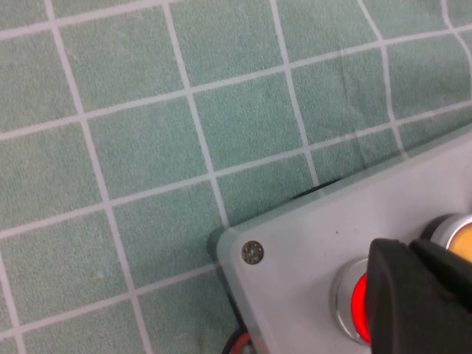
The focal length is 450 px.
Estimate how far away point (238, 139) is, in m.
0.20
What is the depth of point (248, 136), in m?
0.20
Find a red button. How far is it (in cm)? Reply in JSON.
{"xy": [357, 304], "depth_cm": 12.6}
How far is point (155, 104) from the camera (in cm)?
19.8
